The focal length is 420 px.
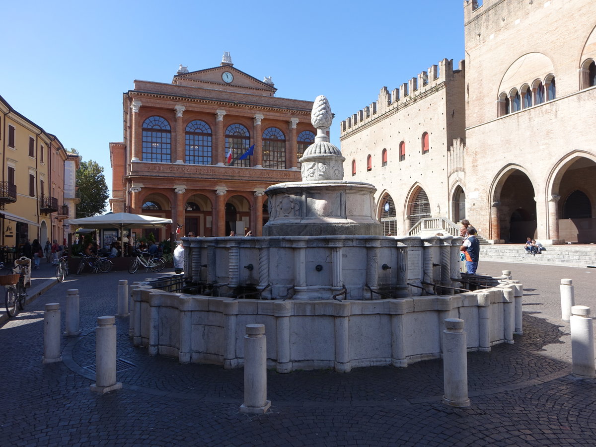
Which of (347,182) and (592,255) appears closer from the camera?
(347,182)

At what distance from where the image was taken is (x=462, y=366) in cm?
387

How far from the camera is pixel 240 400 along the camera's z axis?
405cm

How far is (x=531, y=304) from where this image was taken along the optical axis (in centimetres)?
913

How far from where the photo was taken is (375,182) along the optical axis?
130 ft

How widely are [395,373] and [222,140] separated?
32.5 meters

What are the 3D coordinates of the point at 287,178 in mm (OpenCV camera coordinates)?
(-934, -3932, 36562)

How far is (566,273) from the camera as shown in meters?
15.6

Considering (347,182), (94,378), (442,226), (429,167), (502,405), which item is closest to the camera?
(502,405)

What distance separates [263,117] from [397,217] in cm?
1452

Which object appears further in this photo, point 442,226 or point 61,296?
point 442,226

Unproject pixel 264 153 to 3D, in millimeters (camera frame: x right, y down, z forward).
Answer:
(-2926, -6227, 37031)

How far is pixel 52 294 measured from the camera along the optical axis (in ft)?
40.1

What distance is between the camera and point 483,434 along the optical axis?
336cm

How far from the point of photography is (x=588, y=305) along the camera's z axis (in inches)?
339

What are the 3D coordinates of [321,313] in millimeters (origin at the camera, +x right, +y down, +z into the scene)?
(268, 1046, 4848)

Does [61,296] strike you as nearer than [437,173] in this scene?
Yes

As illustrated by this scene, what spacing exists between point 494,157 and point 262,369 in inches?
1036

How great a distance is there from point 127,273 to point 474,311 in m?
15.7

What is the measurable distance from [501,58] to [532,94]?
141 inches

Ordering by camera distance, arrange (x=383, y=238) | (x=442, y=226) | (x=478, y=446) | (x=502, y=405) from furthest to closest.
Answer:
1. (x=442, y=226)
2. (x=383, y=238)
3. (x=502, y=405)
4. (x=478, y=446)

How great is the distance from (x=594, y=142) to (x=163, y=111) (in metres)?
29.1

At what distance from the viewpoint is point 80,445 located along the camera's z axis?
10.8ft
